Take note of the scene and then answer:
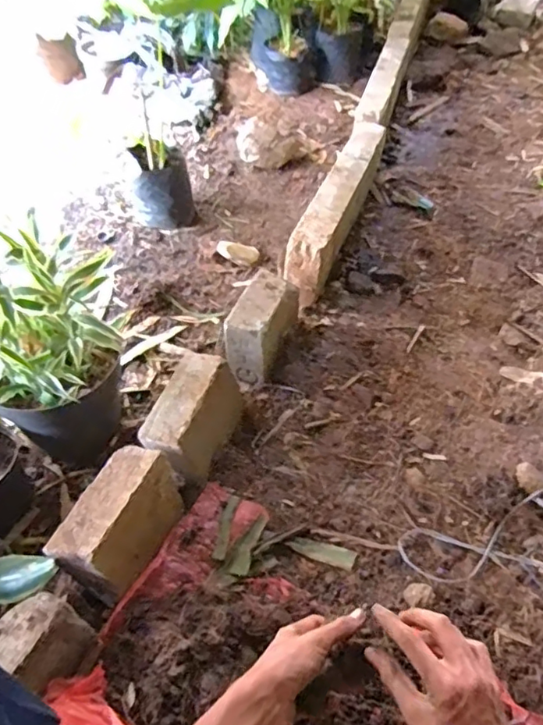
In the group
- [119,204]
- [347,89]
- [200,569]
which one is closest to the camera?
[200,569]

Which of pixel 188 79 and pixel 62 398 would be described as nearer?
pixel 62 398

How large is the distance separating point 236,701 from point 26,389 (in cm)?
56.4

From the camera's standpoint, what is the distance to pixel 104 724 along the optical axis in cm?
59.1

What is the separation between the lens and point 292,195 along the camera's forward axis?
1.476 meters

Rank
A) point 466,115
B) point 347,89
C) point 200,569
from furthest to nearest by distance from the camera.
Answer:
point 347,89, point 466,115, point 200,569

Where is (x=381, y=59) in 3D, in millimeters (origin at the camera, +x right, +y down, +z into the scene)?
(319, -873, 1641)

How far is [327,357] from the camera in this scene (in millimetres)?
1062

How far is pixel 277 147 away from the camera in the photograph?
60.61 inches

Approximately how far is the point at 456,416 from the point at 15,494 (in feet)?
2.471

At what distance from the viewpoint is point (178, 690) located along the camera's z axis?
0.614 metres

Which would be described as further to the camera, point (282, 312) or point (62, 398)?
point (282, 312)

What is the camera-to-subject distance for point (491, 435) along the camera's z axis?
0.946m

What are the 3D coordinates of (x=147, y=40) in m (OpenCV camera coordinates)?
(-0.385, -1.001, 1.772)

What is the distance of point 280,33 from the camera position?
1.801m

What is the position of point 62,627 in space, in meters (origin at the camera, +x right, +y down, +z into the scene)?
(-0.239, 0.302, 0.626)

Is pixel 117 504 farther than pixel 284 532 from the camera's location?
No

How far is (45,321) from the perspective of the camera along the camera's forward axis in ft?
2.733

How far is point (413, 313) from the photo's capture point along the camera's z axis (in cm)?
115.3

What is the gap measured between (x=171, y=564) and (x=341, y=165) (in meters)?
0.930

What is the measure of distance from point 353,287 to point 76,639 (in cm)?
84.8

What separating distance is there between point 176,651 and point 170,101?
1.590m

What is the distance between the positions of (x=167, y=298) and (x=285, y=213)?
0.423 metres
